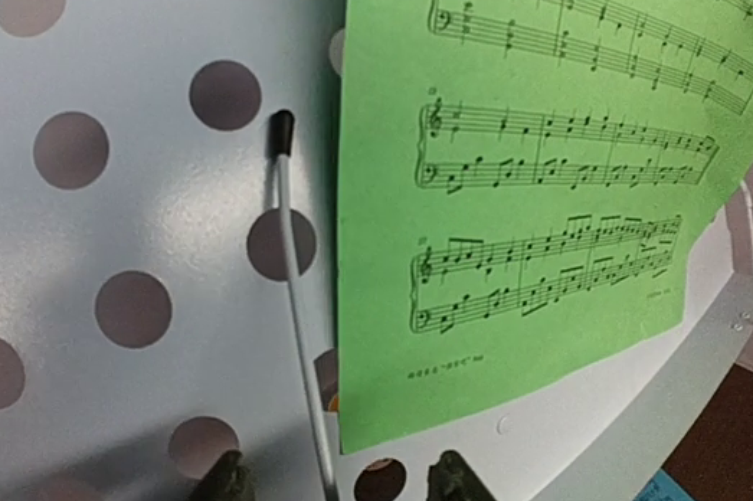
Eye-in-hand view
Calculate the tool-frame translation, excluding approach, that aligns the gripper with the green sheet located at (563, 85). 7.1 cm to the right; 7.0 cm up.
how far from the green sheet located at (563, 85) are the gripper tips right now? ~12.9 cm.
